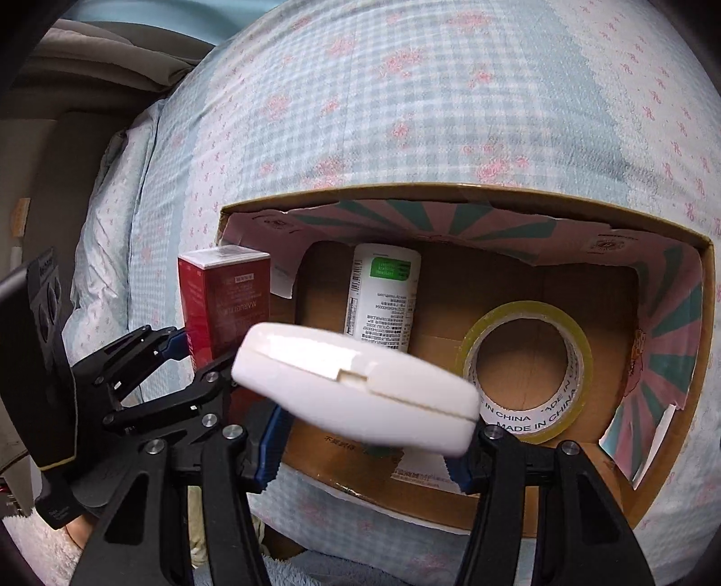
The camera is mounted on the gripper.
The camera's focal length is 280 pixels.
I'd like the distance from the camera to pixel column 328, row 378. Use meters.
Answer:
Looks like 0.076 m.
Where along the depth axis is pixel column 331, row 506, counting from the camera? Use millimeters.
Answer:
Maybe 258 mm.
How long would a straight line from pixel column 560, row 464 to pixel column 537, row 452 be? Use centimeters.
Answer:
~1.3 cm
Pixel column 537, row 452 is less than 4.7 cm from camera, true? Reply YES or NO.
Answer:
NO
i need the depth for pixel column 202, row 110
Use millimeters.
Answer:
Depth: 378 mm.
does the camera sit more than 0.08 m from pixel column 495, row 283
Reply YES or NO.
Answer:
YES
